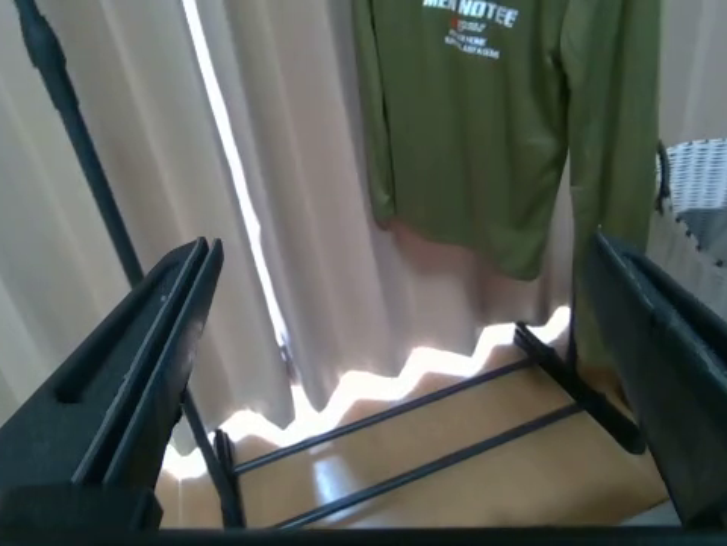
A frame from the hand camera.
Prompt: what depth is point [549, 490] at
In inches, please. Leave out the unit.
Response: 35.2

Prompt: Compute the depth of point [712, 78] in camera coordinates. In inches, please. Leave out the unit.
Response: 41.1

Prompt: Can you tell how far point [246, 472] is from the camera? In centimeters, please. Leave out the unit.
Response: 98.7

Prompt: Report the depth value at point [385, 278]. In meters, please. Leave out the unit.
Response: 1.040

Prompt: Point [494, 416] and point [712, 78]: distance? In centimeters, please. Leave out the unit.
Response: 85.1

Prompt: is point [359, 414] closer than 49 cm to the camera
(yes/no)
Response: no

